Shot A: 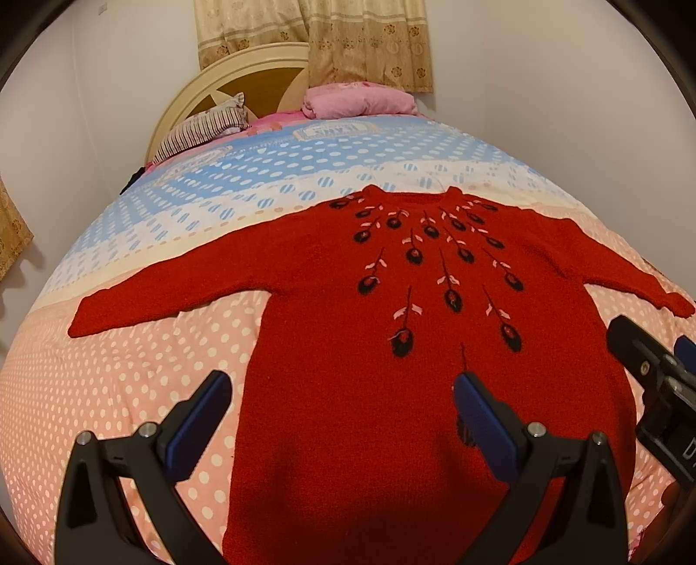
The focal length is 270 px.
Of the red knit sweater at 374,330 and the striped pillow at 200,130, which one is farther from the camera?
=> The striped pillow
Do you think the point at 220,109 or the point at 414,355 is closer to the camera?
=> The point at 414,355
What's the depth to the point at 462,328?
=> 0.212 m
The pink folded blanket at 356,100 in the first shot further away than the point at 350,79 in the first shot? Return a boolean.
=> False
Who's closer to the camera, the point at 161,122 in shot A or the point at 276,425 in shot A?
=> The point at 276,425 in shot A
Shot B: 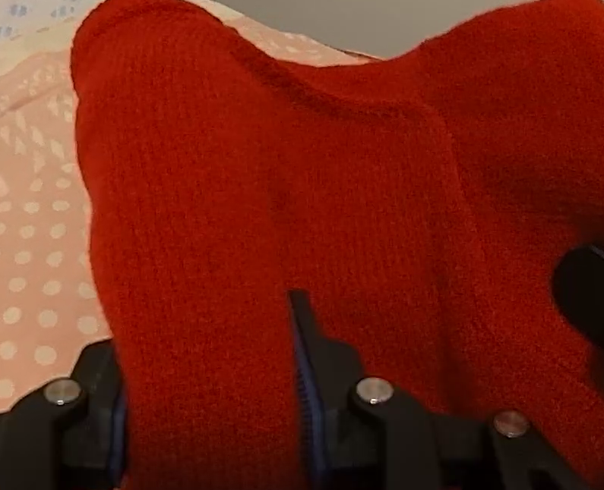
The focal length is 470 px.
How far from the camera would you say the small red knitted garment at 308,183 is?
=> 0.154 m
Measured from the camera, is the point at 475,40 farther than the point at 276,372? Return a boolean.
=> True
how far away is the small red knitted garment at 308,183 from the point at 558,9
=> 0.111 m
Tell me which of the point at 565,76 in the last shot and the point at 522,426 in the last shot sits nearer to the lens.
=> The point at 522,426 in the last shot
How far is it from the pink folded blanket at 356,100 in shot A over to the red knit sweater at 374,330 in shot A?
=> 1.221 m
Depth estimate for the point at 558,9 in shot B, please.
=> 0.130 m
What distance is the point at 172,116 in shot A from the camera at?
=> 1.178 m
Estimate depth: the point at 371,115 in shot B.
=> 0.166 m
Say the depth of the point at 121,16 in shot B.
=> 0.160 m
